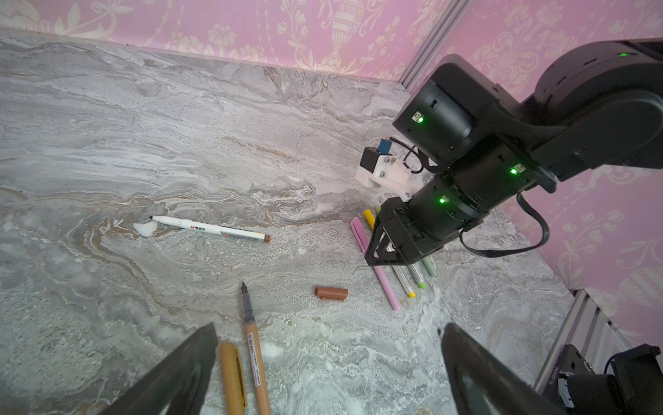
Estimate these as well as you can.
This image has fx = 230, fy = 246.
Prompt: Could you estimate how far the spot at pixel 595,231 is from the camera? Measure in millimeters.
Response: I'd say 528 millimeters.

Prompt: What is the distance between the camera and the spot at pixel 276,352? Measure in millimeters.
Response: It's about 244 millimeters away.

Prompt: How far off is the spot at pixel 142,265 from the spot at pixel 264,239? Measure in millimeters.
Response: Straight line: 124 millimeters.

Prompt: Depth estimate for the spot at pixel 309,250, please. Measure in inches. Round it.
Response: It's 13 inches away.

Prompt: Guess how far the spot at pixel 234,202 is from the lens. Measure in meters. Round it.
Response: The camera is 0.31 meters from the spot at pixel 234,202.

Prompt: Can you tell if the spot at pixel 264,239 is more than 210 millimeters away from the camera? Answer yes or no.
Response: yes

